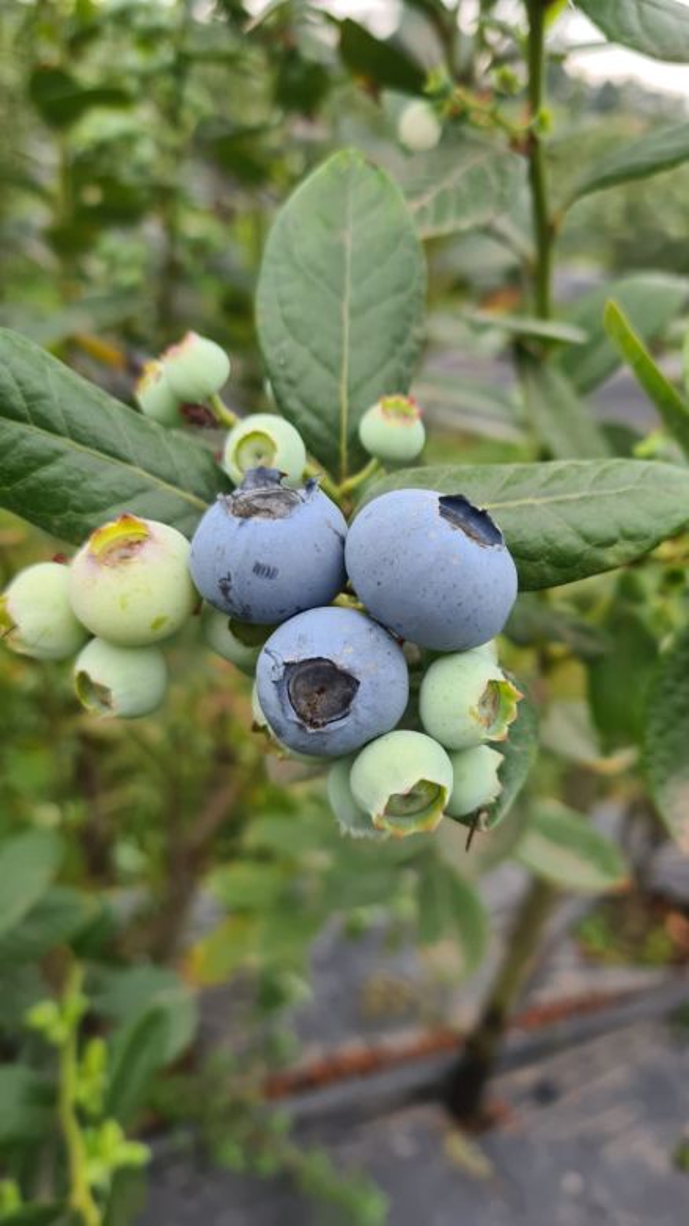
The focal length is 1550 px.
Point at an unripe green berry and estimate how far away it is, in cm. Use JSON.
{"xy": [132, 582], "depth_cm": 15.2}
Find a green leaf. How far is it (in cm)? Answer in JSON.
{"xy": [342, 305], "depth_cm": 19.2}
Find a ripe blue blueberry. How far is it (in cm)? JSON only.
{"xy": [431, 568], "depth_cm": 14.2}
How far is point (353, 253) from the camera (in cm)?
19.1
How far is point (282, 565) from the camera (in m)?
0.15
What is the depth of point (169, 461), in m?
0.17
